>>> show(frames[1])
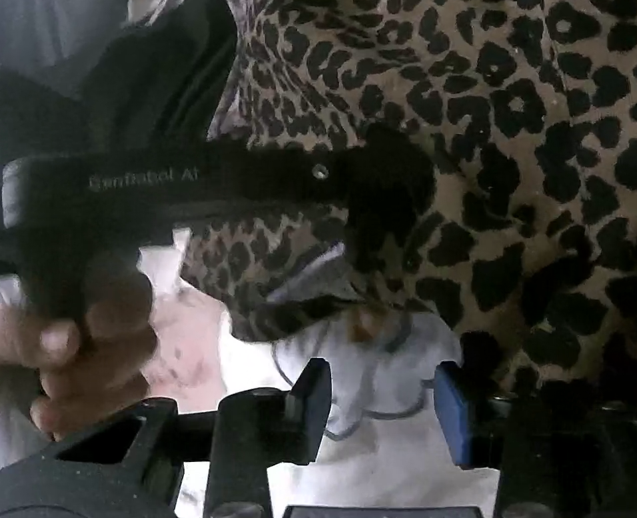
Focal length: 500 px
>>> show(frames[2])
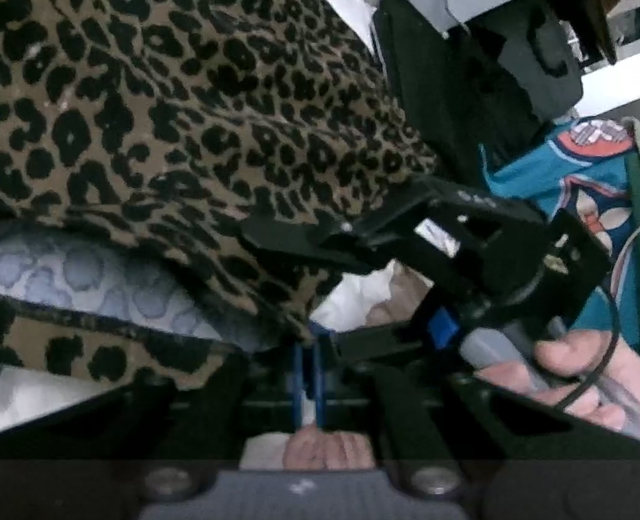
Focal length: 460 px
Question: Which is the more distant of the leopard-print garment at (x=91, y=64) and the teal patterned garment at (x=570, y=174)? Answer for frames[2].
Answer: the teal patterned garment

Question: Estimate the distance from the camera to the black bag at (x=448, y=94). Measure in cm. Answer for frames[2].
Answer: 66.0 cm

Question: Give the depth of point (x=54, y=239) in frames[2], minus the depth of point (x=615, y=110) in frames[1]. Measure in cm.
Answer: 2.2 cm

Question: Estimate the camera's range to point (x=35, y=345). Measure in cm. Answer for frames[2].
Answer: 14.5 cm

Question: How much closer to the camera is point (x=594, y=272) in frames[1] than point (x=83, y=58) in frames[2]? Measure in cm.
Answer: 3.8 cm

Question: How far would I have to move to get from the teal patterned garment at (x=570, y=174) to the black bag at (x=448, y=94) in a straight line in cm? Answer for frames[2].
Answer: 25.0 cm

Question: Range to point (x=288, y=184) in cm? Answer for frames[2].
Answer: 30.5 cm

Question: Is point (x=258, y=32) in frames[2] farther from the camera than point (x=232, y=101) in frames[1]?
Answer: no

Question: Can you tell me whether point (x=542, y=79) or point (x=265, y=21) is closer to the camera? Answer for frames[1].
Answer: point (x=542, y=79)

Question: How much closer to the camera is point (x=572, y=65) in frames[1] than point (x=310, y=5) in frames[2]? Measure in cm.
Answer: 24.2 cm

